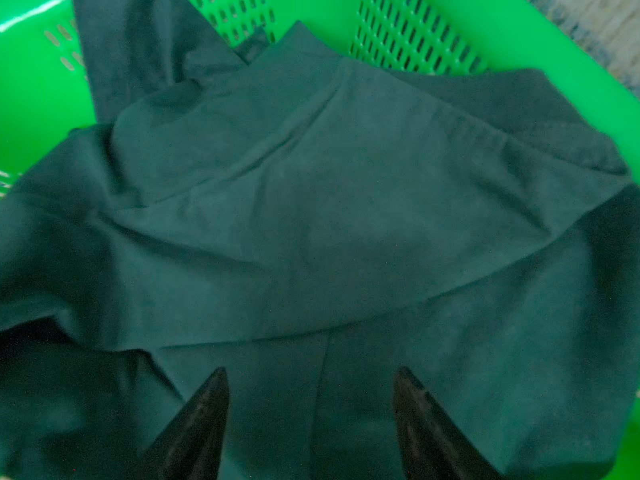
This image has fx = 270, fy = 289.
[request] From this vantage point, how far off is the point at (469, 275)?
A. 56mm
B. 119mm
[reply] B
[request] From this vantage point, how far off is the dark green t-shirt at (306, 228)?
A. 138mm
B. 204mm
[reply] A
[request] From this vantage point, how far off is the point at (151, 204)?
A. 187mm
B. 133mm
[reply] B
[request] From this vantage point, how far off is the point at (317, 26)?
A. 92mm
B. 186mm
C. 375mm
D. 759mm
[reply] B
[request] From this vantage point, how far off is the point at (621, 333)?
A. 215mm
B. 55mm
C. 28mm
D. 109mm
[reply] D
